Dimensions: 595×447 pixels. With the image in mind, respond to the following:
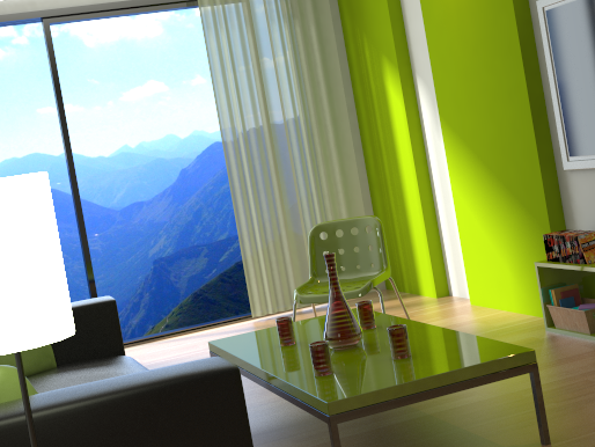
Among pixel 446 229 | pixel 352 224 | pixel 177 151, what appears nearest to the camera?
pixel 352 224

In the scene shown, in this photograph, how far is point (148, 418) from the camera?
2830mm

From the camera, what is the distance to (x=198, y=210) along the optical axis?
13708mm

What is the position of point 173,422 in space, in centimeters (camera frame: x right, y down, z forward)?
(-34, 55, 285)

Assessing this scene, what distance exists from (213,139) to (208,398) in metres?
10.9

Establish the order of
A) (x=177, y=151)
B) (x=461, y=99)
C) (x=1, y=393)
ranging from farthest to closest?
(x=177, y=151) → (x=461, y=99) → (x=1, y=393)

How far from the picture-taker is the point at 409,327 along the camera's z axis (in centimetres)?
453

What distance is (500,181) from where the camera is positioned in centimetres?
612

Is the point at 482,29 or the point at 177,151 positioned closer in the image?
the point at 482,29

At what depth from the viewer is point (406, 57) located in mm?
7170

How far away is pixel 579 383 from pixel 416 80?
3.21 metres

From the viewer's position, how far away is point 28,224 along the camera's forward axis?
237cm

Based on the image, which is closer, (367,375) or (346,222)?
(367,375)

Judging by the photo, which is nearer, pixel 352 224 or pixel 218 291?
pixel 352 224

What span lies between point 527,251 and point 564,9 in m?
1.45

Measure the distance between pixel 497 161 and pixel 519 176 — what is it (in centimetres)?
24

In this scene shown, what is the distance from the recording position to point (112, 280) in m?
13.6

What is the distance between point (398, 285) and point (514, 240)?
1874mm

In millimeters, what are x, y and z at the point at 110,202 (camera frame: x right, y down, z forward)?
(-2467, -285, 13547)

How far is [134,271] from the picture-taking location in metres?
13.7

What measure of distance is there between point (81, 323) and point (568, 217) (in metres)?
2.69

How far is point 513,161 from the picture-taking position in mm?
5941

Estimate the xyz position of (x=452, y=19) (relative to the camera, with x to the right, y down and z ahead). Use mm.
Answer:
(956, -1264, 6300)
